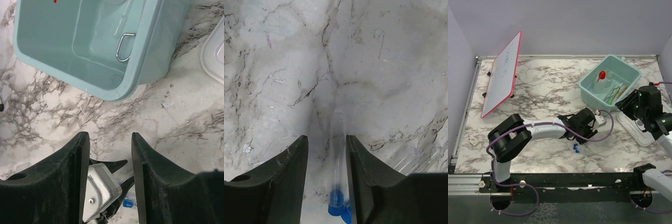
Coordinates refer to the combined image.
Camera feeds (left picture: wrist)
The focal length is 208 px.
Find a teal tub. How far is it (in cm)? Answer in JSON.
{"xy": [47, 38], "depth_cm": 33.0}
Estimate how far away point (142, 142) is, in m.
0.12
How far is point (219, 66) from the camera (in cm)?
26.5
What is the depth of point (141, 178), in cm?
8.6
